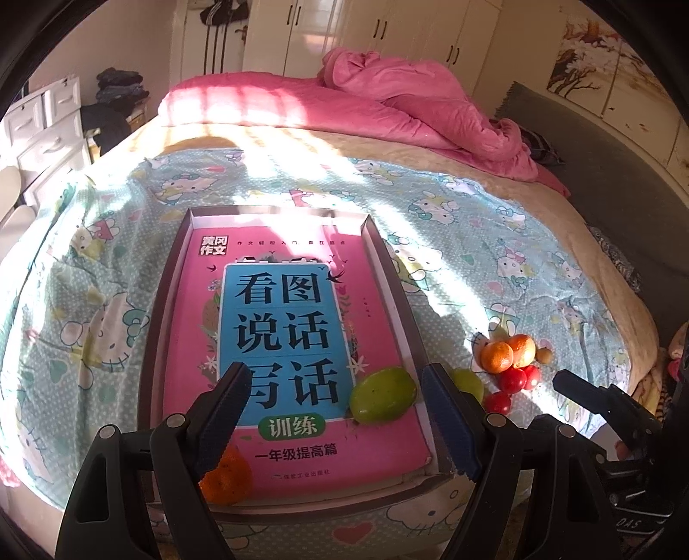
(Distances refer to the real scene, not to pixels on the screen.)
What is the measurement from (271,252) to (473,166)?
0.82m

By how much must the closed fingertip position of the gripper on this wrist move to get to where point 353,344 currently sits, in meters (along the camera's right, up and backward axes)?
(0.013, -0.010, -0.107)

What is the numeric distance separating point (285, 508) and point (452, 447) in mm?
138

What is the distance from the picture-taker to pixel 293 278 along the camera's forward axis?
0.27 metres

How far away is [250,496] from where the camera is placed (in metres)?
0.14

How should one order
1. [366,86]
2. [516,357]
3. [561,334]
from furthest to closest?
1. [366,86]
2. [561,334]
3. [516,357]

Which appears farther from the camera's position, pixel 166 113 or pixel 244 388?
pixel 166 113

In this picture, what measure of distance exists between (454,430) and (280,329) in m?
0.18

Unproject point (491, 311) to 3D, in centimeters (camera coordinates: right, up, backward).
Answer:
(20.5, -2.2, -31.5)

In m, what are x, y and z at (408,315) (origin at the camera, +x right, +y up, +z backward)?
(0.065, -0.019, -0.242)

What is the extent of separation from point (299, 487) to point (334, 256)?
0.771ft

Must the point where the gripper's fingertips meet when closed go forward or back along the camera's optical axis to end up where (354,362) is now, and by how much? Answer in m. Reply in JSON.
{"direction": "forward", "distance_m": 0.097}

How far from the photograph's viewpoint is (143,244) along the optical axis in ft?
0.80

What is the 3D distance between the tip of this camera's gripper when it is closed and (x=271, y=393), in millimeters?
94

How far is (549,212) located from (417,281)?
32.74 inches

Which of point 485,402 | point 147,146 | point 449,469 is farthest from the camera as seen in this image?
point 147,146

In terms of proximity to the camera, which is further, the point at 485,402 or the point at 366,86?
the point at 366,86

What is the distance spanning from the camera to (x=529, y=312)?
328mm

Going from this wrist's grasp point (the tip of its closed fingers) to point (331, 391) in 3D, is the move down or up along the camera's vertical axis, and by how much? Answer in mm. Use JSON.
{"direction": "down", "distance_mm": 44}

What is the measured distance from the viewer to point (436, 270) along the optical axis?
0.34m

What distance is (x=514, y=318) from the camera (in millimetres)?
314

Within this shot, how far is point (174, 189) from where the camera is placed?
334 millimetres

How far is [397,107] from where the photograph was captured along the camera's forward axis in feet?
2.37

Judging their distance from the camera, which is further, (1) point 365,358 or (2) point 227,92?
(2) point 227,92

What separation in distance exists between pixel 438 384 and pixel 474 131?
29.65 inches

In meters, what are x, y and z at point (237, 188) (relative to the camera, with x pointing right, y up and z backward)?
(-0.156, 0.164, -0.363)

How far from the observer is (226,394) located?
0.09 metres
